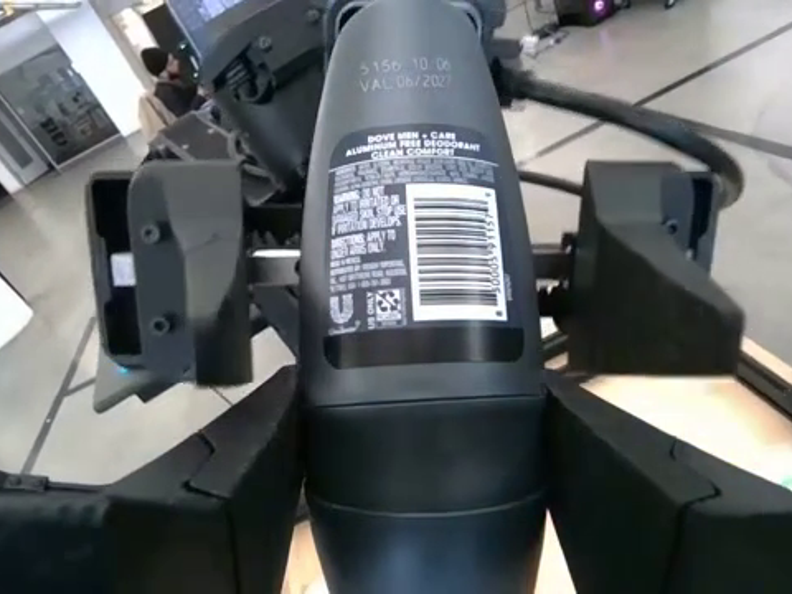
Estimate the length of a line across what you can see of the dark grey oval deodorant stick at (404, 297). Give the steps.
Real span ≈ 4.0 cm
Endpoints: (301, 297), (533, 297)
Span in the image = 533 − 301 = 232 px
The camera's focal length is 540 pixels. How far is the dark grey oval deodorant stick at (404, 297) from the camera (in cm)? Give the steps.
Depth = focal length × real span ÷ span in the image = 540 × 4.0 ÷ 232 = 9.3 cm
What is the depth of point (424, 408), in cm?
7.9
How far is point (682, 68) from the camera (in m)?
2.945
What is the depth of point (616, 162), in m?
0.143
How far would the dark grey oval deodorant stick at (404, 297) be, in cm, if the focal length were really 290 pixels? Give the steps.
Depth = focal length × real span ÷ span in the image = 290 × 4.0 ÷ 232 = 5.0 cm
